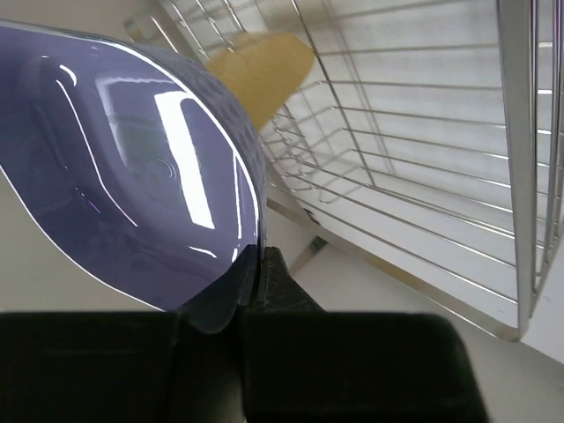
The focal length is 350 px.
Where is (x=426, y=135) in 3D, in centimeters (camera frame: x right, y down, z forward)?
(14.7, -7.7, 33.4)

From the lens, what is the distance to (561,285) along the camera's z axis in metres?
0.359

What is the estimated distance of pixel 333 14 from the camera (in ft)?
0.991

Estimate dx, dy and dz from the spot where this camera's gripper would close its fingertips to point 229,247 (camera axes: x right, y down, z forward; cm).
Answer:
(-2.0, 0.1, 3.9)

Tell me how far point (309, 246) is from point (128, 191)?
749 millimetres

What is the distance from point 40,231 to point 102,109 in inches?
19.53

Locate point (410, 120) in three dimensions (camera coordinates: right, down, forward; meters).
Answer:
(0.131, -0.092, 0.334)

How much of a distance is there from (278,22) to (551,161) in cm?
28.2

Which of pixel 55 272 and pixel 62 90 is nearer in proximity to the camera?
pixel 62 90

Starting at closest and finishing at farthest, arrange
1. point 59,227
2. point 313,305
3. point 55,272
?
point 313,305
point 59,227
point 55,272

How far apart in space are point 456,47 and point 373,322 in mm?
274

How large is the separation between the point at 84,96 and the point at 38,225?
0.246 feet

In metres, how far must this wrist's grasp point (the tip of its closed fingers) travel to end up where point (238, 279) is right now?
0.048

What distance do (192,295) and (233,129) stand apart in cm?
11.0

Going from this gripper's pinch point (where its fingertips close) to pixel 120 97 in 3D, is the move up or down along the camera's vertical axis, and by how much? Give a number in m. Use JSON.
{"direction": "up", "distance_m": 0.070}

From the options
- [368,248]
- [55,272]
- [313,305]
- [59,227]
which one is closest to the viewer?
[313,305]

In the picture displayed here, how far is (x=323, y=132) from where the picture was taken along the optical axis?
0.478 meters

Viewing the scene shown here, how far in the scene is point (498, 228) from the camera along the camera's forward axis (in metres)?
0.362

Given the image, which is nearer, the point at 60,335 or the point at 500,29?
the point at 60,335

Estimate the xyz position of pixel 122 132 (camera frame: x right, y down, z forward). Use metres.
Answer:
(-0.076, -0.041, 0.171)

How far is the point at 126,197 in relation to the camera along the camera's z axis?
196 mm

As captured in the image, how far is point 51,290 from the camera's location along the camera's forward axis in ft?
1.909

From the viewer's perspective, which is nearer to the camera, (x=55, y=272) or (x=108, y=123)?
(x=108, y=123)

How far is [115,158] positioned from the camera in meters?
0.182

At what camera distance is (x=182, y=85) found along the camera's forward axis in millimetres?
113

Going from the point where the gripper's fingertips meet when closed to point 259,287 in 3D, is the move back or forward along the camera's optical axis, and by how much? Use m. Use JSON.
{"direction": "back", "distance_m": 0.052}

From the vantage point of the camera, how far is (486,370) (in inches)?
22.32
